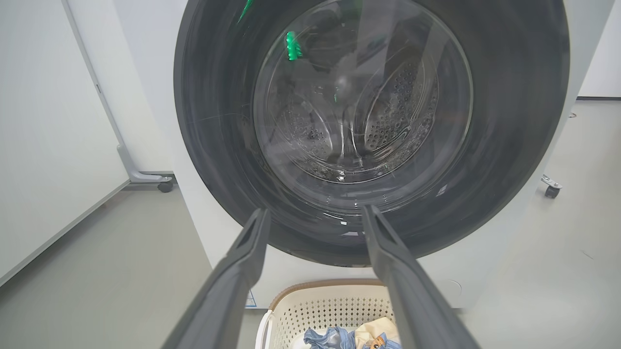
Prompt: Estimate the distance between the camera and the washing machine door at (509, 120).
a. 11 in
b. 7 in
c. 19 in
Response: a

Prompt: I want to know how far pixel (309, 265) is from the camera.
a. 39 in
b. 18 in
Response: b

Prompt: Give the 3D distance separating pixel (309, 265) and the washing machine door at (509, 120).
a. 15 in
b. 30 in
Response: a

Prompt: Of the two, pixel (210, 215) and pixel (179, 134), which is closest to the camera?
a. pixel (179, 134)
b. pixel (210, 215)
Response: a

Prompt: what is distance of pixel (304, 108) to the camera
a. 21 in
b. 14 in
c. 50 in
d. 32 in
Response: b

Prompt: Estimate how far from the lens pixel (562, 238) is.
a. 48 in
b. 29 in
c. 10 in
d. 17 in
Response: b

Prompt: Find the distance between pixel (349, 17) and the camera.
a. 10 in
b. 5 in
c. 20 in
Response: a

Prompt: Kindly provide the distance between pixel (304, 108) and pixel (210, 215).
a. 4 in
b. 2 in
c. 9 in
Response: c

